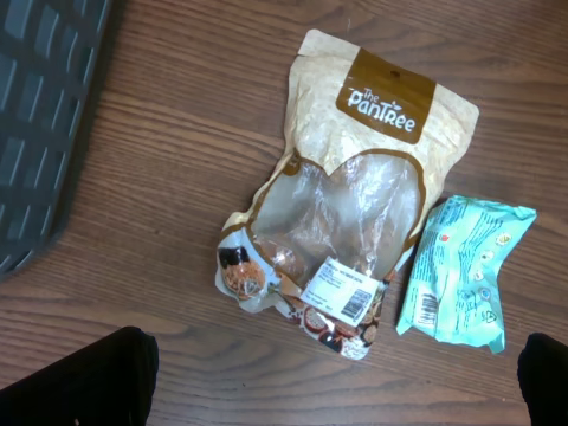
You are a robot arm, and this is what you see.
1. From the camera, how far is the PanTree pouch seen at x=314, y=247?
10.9 inches
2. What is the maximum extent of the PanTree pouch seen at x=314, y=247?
8.2 inches
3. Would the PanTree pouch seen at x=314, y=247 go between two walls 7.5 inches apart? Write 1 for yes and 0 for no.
1
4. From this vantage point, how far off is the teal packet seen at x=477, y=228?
11.3 inches
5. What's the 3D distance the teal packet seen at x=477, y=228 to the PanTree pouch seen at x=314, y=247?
4.8 inches
